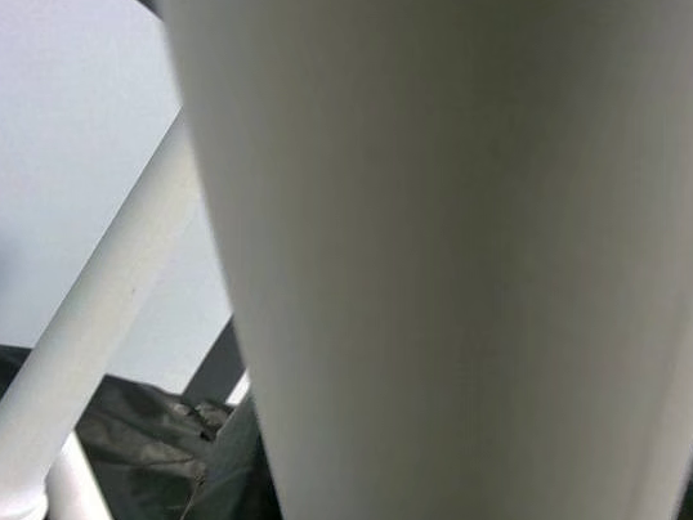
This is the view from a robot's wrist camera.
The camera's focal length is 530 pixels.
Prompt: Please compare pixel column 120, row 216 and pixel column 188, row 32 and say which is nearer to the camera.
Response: pixel column 188, row 32

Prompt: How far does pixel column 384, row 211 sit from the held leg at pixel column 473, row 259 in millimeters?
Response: 8

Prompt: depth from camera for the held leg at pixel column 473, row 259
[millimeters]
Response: 41

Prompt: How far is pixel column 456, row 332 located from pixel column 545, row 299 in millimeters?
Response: 8

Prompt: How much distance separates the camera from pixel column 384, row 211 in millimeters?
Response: 42

